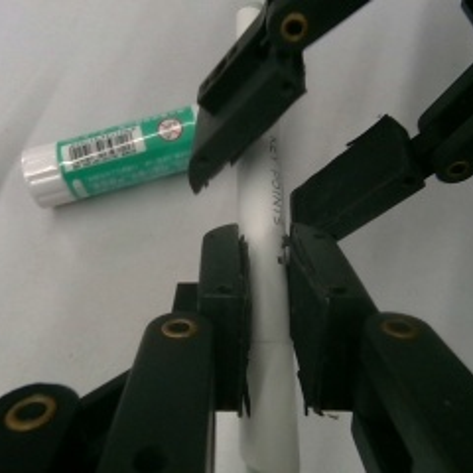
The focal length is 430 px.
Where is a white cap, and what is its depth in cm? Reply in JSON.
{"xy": [44, 176], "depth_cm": 16.7}
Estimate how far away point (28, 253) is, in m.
0.18
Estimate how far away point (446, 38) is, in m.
0.21
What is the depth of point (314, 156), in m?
0.19
